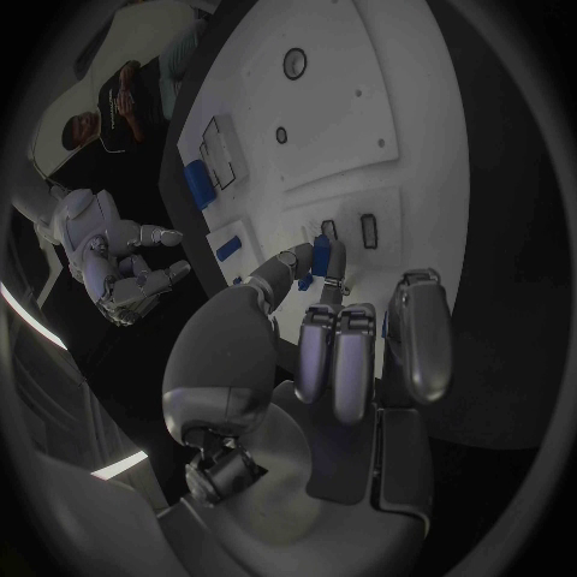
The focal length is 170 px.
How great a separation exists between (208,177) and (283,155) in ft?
0.503

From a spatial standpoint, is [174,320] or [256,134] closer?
[256,134]

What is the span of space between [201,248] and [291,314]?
31.2cm

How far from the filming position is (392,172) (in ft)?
0.301

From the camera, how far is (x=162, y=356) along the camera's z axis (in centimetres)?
95.7

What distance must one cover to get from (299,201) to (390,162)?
8.9cm

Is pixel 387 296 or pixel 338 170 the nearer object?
pixel 338 170

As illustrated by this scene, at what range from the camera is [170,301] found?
1.005 m

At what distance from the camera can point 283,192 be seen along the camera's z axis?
6.32 inches

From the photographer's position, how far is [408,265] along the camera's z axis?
0.117m

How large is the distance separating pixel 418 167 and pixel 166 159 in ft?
1.701

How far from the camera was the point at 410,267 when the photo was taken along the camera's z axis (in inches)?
4.58

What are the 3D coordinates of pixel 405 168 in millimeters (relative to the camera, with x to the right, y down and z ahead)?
(81, -68, 84)

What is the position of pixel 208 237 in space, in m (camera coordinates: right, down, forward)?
(-0.166, -0.085, 0.298)

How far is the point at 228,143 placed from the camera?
0.149 m

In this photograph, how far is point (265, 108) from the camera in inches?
4.40

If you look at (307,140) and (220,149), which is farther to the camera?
(220,149)
